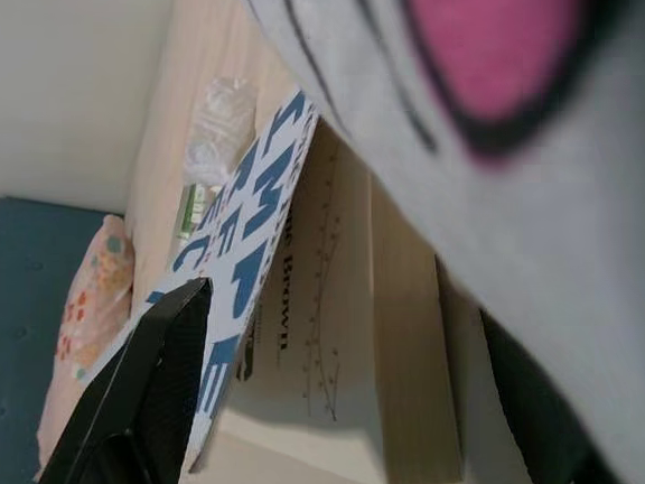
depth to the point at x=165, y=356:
3.1 inches
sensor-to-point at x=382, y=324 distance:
4.0 inches
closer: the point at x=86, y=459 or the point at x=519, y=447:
the point at x=86, y=459
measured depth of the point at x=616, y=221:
3.4 inches
